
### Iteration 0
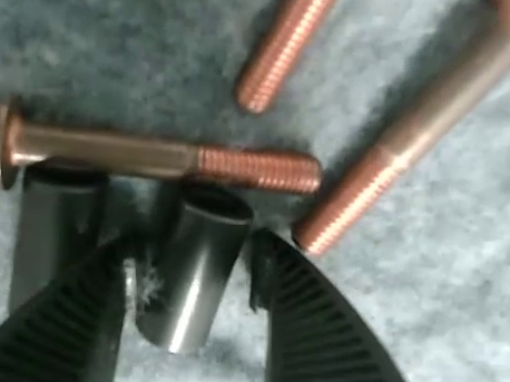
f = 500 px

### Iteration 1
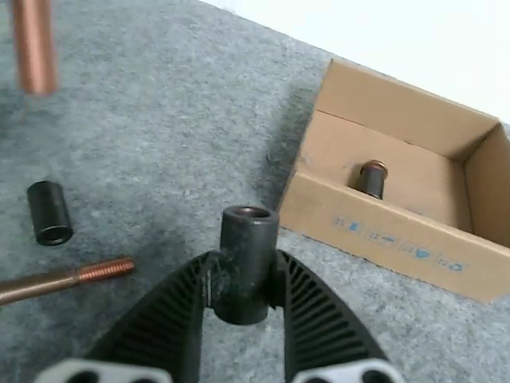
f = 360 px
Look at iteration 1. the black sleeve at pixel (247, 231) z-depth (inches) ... 4
